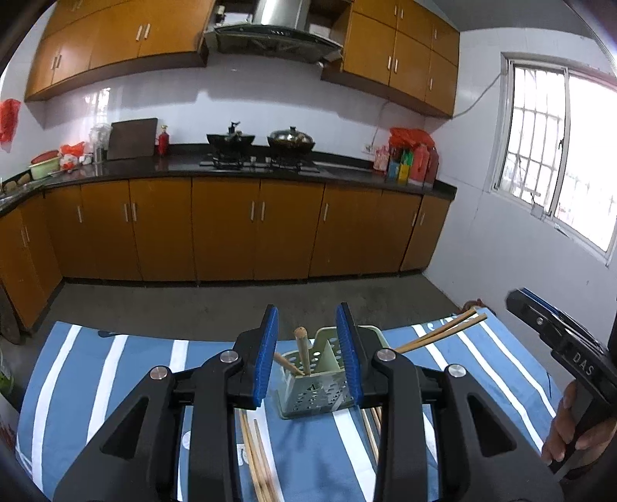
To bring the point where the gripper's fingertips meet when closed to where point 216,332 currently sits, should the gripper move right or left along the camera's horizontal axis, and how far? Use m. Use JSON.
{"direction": "left", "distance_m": 0.491}

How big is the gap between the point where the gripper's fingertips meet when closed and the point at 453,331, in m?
0.166

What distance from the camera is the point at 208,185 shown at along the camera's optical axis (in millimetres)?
1160

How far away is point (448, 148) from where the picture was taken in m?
1.694

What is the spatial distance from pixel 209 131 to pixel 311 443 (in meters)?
1.819

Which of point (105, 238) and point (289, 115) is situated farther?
point (289, 115)

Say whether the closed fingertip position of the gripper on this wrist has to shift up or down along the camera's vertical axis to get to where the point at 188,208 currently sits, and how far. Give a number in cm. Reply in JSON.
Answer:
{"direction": "up", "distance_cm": 26.5}

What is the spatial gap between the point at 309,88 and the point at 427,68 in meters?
0.989

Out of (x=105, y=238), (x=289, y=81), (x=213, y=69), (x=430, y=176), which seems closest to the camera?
(x=105, y=238)

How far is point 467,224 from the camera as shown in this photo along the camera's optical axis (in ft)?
5.219

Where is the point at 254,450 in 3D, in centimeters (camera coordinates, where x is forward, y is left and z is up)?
(23.3, 7.3, -27.3)

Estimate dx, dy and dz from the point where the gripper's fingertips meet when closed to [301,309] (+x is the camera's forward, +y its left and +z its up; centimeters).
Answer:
(132.4, 4.0, -32.8)

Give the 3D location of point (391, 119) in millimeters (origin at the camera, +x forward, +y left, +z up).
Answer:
(1823, -753, 1187)

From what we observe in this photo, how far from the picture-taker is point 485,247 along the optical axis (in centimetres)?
143.4

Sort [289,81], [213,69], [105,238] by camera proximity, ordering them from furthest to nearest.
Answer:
[289,81]
[213,69]
[105,238]

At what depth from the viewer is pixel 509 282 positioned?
122.2cm

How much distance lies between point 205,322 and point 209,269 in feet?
1.153

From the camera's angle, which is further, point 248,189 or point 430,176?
point 430,176

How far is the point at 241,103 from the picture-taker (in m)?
1.449

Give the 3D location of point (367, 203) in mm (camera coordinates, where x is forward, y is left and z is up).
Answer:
(1506, -389, 310)

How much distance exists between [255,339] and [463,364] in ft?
1.784

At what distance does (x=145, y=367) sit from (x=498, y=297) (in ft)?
6.435

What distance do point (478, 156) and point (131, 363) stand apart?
7.217 ft

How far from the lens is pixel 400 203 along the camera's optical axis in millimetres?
1587

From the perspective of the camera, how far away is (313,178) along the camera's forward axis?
132.1 cm

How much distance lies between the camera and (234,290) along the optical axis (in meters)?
1.501
